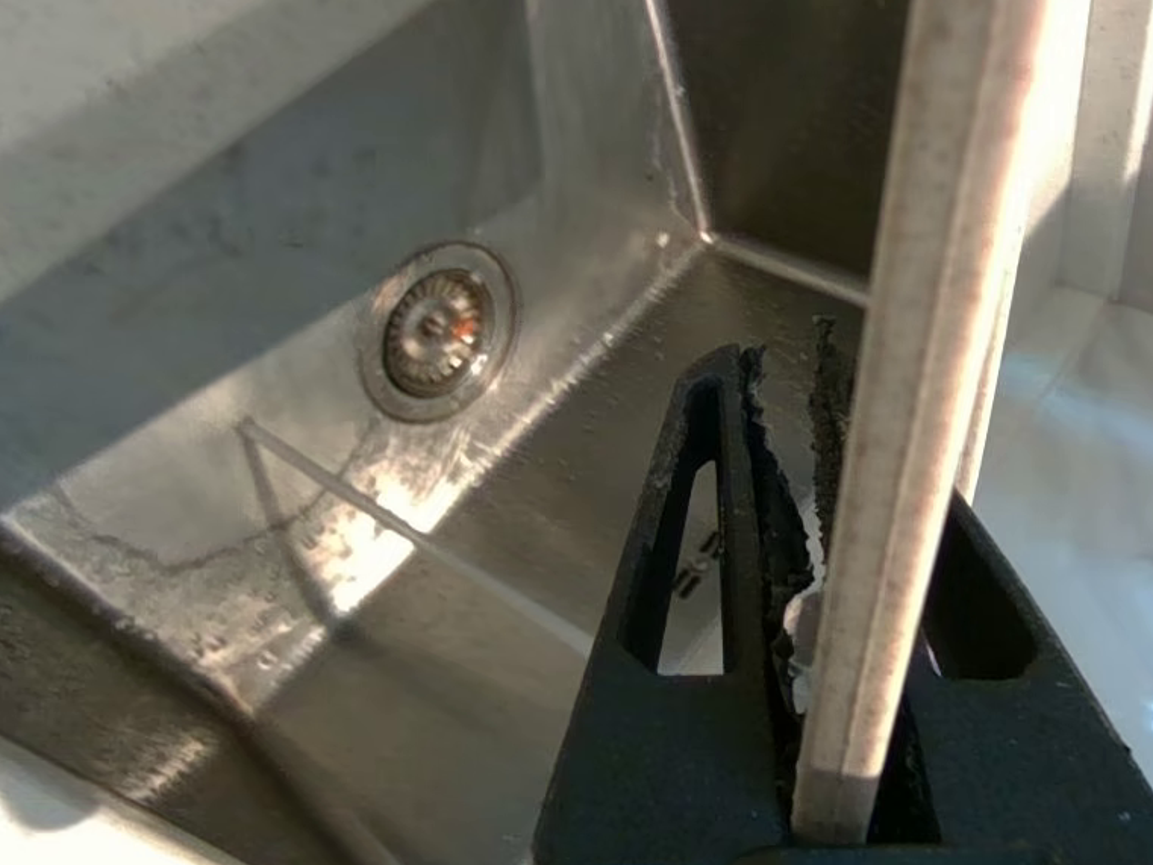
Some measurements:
- I'm about to grab the drain seen at (438, 327). How wide is it? Reply in plain English.
- The true width of the drain seen at (438, 327) is 4.5 inches.
- How far does the camera sit from the drain seen at (438, 327)? Reply in plain English.
- The distance from the camera to the drain seen at (438, 327) comes out to 23.5 inches.
